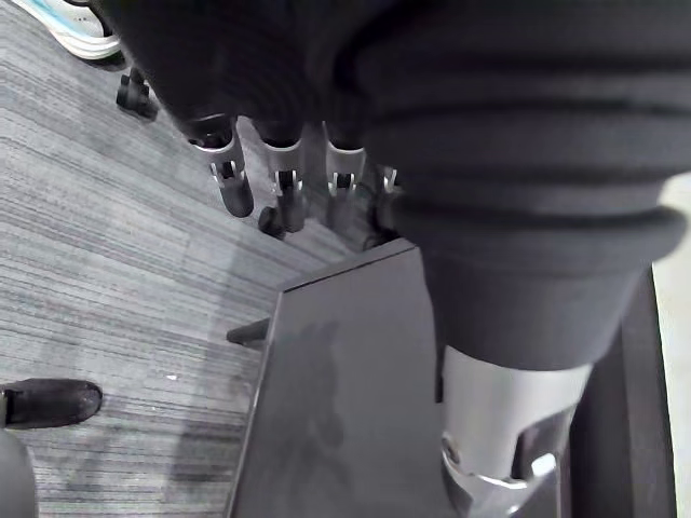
Input: Which of the spot at pixel (340, 89) and the spot at pixel (297, 182) is the camera farther from?
[A] the spot at pixel (297, 182)
[B] the spot at pixel (340, 89)
Output: A
Input: So how far is the spot at pixel (52, 389) from the spot at pixel (340, 89)?
[A] 31.4 cm
[B] 60.4 cm
Output: B
Input: How far is it from the spot at pixel (136, 360) over to the spot at pixel (267, 371)?
[A] 28.5 cm
[B] 129.1 cm
[C] 60.7 cm
Output: A
Input: Is the spot at pixel (52, 389) or the spot at pixel (136, 360) the nearer one?
[A] the spot at pixel (136, 360)
[B] the spot at pixel (52, 389)
Output: B
Input: What is the depth value of the spot at pixel (244, 204)?
[A] 37.9 cm
[B] 9.0 cm
[C] 18.5 cm
[D] 77.7 cm
Output: C
